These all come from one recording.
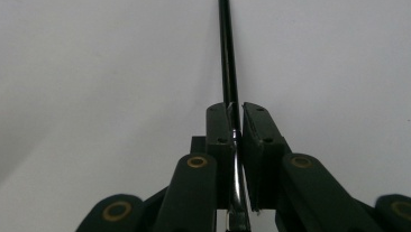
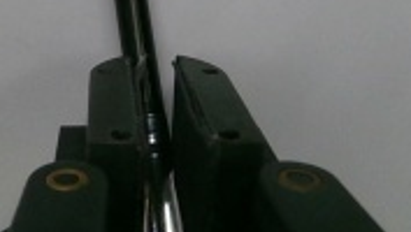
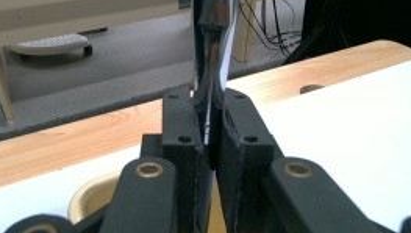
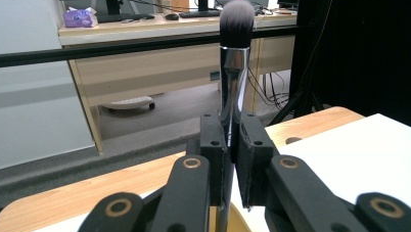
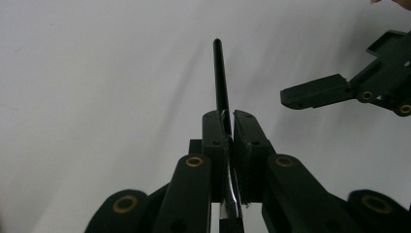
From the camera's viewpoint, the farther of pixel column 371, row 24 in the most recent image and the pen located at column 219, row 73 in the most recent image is pixel column 371, row 24 in the most recent image.
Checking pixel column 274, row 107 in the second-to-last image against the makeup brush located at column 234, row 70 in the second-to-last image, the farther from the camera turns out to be pixel column 274, row 107 in the second-to-last image.
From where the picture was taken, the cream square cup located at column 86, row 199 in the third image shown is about 16.0 cm away.
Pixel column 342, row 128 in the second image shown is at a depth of 11.9 cm.
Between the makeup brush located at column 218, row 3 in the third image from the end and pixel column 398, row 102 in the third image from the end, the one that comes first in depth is the makeup brush located at column 218, row 3 in the third image from the end.
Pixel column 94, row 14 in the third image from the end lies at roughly 131.0 cm from the camera.
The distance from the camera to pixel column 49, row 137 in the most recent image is 20.5 cm.
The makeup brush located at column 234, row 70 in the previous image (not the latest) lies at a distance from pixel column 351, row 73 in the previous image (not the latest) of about 160.3 cm.
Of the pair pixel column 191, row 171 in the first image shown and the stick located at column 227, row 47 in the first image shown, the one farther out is the stick located at column 227, row 47 in the first image shown.
